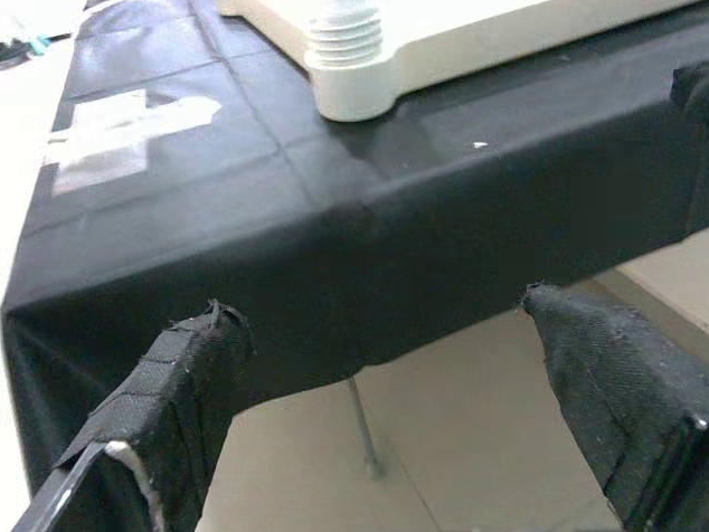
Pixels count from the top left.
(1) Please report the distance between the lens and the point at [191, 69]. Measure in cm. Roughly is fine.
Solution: 44
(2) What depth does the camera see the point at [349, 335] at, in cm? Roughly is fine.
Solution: 28
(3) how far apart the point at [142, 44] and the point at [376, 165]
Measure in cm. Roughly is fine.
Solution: 40
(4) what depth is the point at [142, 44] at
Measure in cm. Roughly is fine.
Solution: 52
